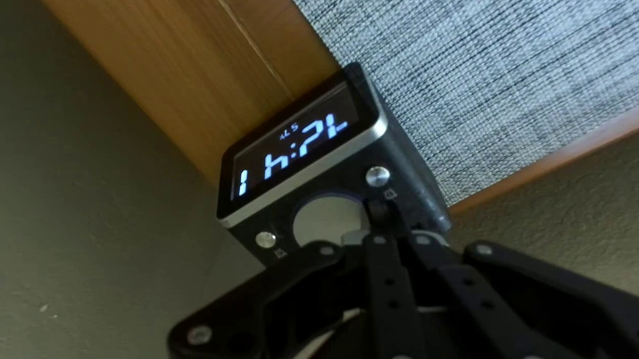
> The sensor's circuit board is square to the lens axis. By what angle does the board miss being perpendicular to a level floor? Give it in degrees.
58
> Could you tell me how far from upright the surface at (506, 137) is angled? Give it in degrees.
82
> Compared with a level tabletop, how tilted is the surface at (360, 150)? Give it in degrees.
12
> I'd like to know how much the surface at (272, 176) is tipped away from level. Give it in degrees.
79
